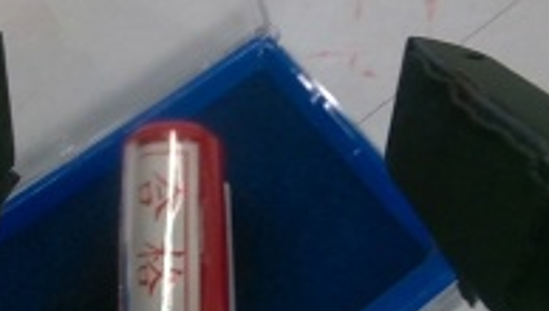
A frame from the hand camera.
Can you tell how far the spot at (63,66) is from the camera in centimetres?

18.6 cm

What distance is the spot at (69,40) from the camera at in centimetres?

19.0 cm

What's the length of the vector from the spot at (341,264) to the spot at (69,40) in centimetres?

10.9 cm

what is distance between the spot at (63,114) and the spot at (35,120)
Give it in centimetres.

0.9 cm

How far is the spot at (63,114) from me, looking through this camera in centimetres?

18.0 cm

